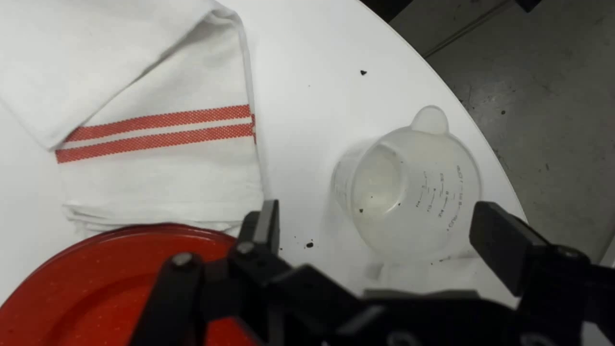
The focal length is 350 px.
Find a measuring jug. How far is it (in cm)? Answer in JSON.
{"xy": [406, 181], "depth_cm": 29.2}
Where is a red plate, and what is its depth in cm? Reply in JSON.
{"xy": [75, 304], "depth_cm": 24.8}
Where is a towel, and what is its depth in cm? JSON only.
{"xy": [140, 84], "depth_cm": 25.5}
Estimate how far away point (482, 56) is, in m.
1.08
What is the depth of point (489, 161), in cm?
30.4
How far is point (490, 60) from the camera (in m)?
1.09
